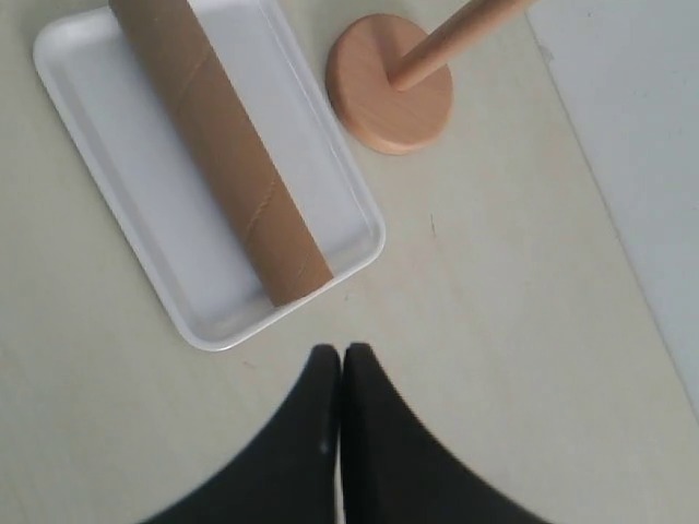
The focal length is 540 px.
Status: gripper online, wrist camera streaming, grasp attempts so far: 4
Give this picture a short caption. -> Cardboard tube on a white tray beside a wooden stand
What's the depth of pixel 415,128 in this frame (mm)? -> 495 millimetres.
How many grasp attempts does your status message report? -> 4 attempts
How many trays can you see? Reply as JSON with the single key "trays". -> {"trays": 1}
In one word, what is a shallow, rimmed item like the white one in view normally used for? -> Carrying
